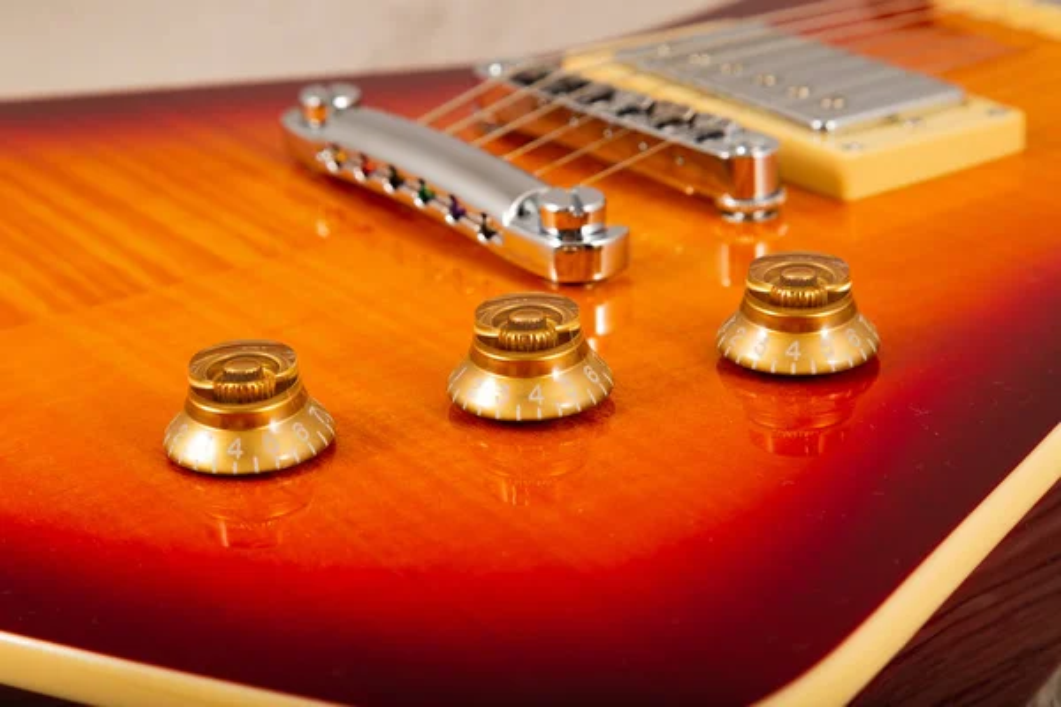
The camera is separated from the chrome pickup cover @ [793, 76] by 0.50 m.
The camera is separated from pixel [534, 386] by 0.39 m.
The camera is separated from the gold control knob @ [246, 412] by 0.37 m.
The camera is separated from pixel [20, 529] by 0.37 m.
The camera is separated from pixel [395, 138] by 0.47 m.
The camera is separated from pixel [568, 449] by 0.38 m.
